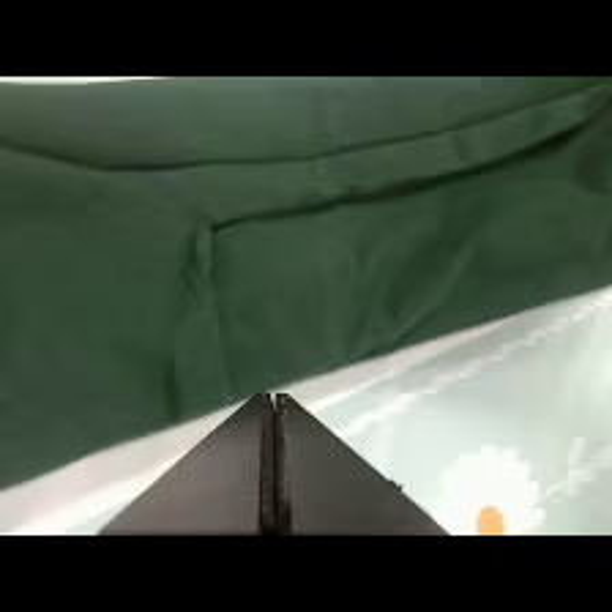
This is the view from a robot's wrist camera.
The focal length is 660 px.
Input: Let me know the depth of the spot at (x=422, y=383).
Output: roughly 0.428 meters
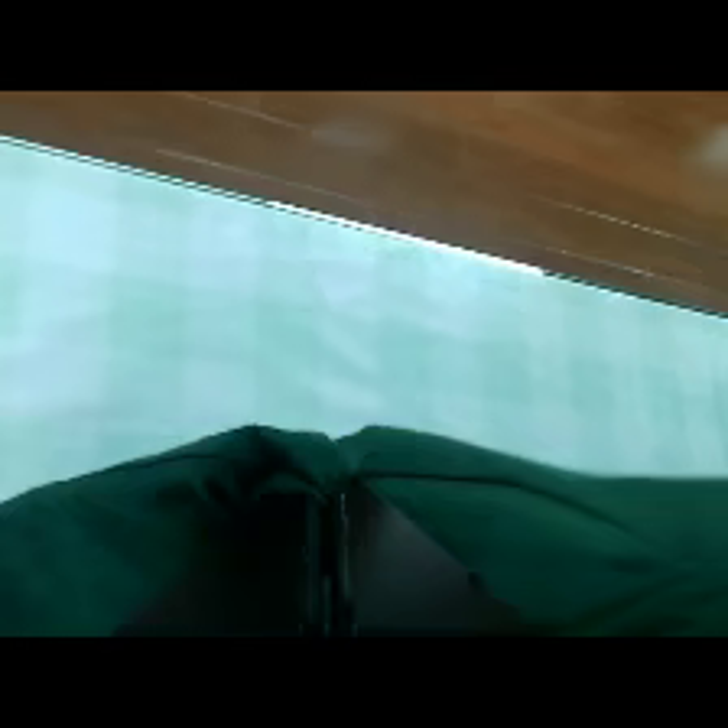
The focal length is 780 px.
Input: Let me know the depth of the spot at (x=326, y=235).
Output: roughly 0.451 meters
